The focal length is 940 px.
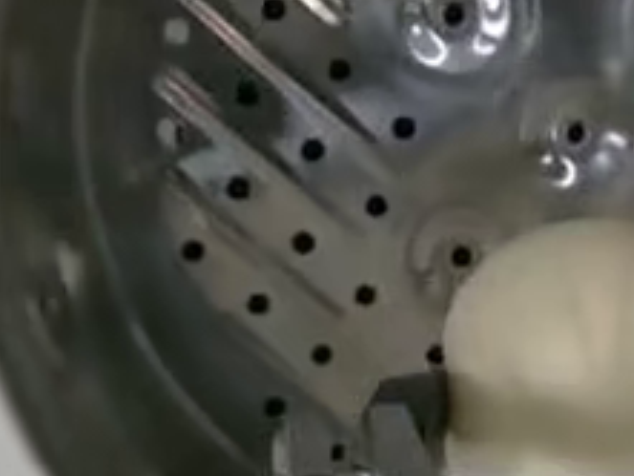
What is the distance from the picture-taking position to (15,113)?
0.761 feet

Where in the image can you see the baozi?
(583,354)

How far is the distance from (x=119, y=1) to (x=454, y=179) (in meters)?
0.102

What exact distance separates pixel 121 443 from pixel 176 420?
2.4 cm

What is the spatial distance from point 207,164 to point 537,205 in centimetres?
9.6

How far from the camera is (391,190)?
0.280m

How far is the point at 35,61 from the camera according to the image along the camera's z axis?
23.6cm

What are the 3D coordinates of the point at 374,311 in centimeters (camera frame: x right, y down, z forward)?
(1.8, 2.2, 29.1)

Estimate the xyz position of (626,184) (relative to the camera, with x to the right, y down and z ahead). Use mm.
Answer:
(93, -16, 273)

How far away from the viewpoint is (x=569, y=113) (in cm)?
26.8

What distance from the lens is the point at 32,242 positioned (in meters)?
0.243

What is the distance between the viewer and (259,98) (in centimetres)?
27.4

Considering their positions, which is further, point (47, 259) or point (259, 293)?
point (259, 293)

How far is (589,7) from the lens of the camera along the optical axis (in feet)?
0.848

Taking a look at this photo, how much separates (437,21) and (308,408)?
12.4 cm

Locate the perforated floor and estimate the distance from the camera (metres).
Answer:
[569,12], 0.259 metres

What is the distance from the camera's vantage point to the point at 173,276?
284 mm
